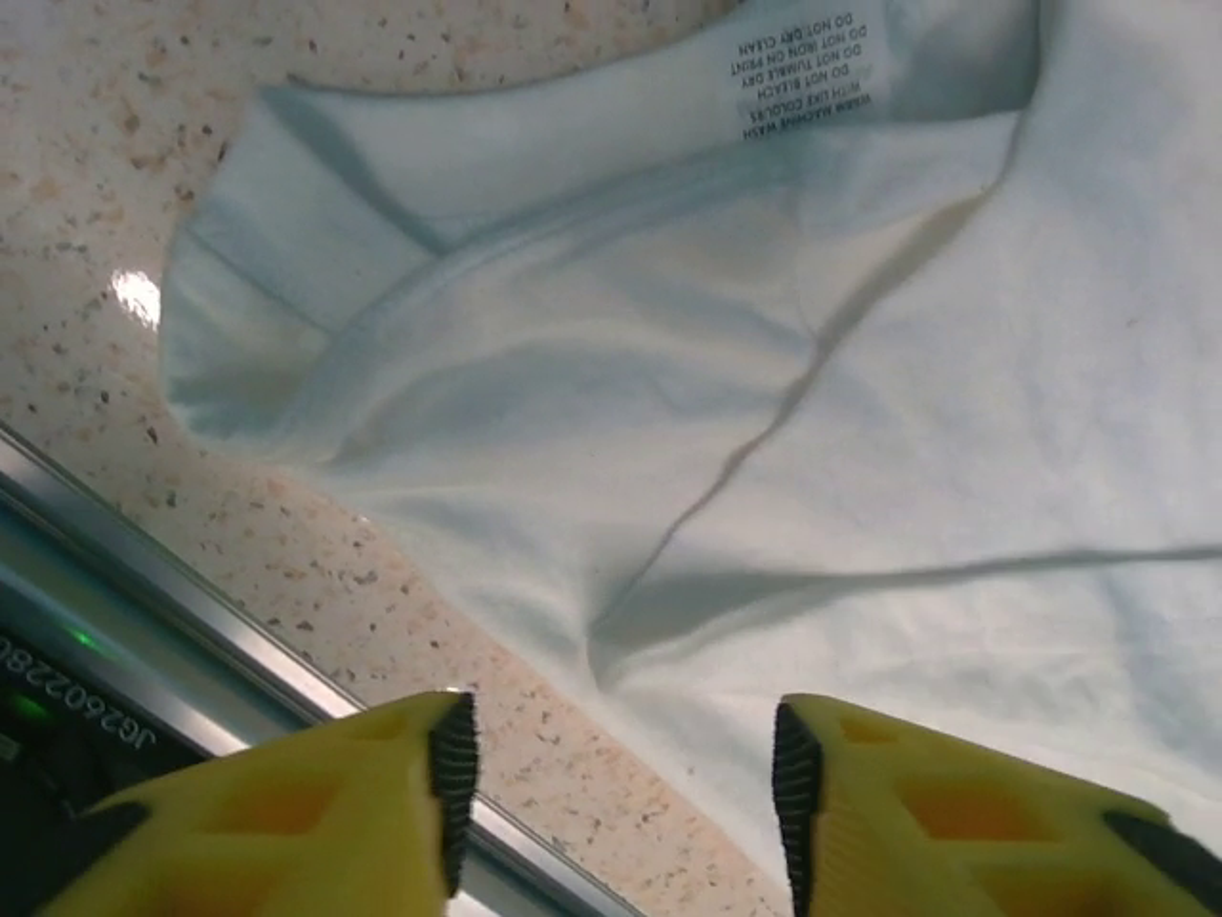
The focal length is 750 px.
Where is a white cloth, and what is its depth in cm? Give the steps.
Pixel: (837, 409)
Edge pixels: (692, 39), (692, 799)
Size in the image = 799 - 39 = 760 px
Real size ≈ 17.5 cm
Depth = focal length × real size / size in the image = 750 × 17.5 / 760 = 17.3 cm
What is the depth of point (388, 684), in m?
0.164
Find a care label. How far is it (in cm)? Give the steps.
Pixel: (808, 62)
Edge pixels: (730, 82), (885, 45)
Size in the image = √((885 - 730)² + (82 - 45)²) = 159 px
Real size ≈ 3.0 cm
Depth = focal length × real size / size in the image = 750 × 3.0 / 159 = 14.2 cm
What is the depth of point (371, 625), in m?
0.159
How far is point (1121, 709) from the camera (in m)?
0.212
